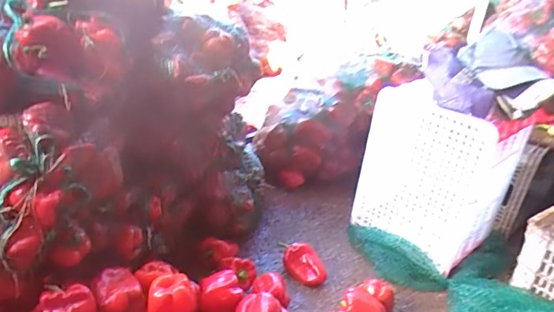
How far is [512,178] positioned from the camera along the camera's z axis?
1.420 metres

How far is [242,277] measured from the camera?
1122 mm

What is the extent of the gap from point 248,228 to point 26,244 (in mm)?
687

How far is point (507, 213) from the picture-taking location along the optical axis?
149.5 centimetres

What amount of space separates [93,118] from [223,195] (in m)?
0.470

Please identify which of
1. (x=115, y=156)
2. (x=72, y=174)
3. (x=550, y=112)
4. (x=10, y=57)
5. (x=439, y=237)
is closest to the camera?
(x=10, y=57)

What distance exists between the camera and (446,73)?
1205 mm

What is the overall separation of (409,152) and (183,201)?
2.162 feet

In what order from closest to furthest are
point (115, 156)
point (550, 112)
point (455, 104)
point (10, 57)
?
point (10, 57)
point (115, 156)
point (455, 104)
point (550, 112)

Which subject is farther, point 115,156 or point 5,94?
point 115,156

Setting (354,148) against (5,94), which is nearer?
(5,94)

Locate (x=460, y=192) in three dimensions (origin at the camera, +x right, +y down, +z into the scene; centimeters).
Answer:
(49.9, 9.8, 121.6)

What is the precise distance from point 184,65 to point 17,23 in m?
0.410

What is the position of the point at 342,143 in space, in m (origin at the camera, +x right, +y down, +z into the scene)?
(0.237, -0.047, 1.632)

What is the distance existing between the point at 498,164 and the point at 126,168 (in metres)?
1.008

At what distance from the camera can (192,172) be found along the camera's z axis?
1189 millimetres

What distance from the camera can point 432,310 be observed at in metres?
1.189

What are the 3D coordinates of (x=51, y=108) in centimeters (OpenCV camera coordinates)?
(-42.8, -9.0, 85.1)

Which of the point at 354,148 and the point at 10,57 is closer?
the point at 10,57

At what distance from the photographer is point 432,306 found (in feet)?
3.951

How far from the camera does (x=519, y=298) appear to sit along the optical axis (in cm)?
101.7

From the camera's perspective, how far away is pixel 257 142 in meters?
1.690

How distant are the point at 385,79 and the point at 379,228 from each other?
60.9cm
